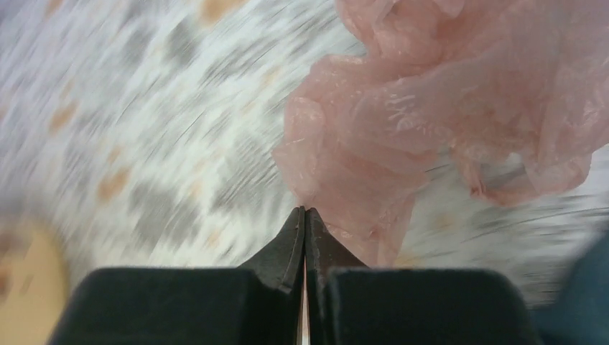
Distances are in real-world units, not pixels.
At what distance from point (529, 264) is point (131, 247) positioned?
1.388ft

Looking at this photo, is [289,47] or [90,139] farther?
[90,139]

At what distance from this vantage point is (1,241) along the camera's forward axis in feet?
1.399

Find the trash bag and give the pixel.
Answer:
[444, 108]

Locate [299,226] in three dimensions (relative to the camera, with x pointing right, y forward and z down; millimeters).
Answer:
(-3, 114, 19)

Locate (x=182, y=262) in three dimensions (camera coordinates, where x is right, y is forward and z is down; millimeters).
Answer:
(-143, 352, 98)

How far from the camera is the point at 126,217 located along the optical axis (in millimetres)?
404

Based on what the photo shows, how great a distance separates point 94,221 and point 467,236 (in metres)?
0.474

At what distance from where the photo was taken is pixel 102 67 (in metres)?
0.444

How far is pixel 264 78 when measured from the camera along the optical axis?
0.305m

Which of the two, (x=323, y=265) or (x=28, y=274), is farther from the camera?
(x=28, y=274)

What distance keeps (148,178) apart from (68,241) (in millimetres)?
215

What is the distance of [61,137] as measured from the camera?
0.493 m

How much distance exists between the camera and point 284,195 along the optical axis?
289 mm

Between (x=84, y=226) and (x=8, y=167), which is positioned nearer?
(x=84, y=226)

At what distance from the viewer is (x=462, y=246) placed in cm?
21.9

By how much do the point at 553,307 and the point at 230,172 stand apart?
27.9 centimetres

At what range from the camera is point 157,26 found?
38.7cm
